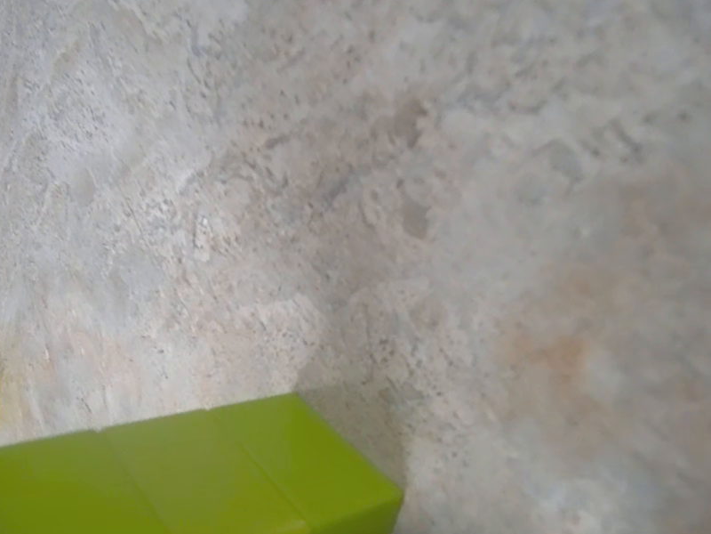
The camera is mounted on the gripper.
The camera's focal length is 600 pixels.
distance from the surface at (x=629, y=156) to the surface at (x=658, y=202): 0.6 centimeters.
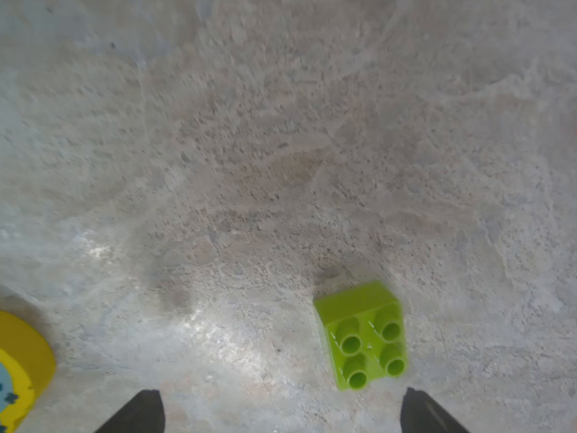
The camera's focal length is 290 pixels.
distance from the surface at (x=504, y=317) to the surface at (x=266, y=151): 13.9 centimeters.
